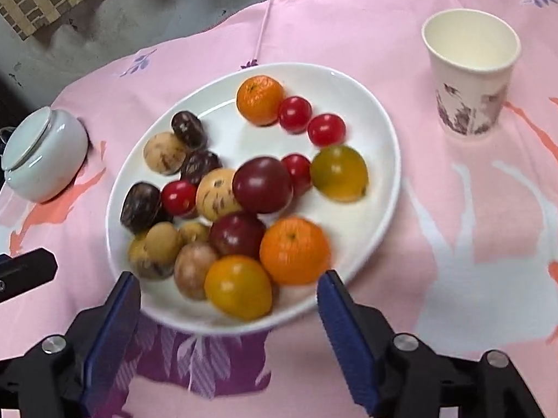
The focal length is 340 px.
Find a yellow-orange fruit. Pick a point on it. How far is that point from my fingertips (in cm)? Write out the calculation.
Where the fingertips would meet: at (234, 284), depth ≈ 12.9 cm
Yellow-orange fruit: at (238, 288), depth ≈ 18.7 cm
Forward = object depth - fingertip depth = 18.7 - 12.9 = 5.8 cm
Right of the fingertips ≈ 0.3 cm
Down from the fingertips ≈ 1.8 cm
Straight-line distance = √(forward² + right² + down²) = √(5.8² + 0.3² + 1.8²) = 6.1 cm
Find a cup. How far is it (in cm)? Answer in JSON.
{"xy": [470, 75], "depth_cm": 15.8}
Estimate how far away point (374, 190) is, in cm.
22.0
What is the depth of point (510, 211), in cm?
16.9
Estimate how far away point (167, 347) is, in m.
0.237
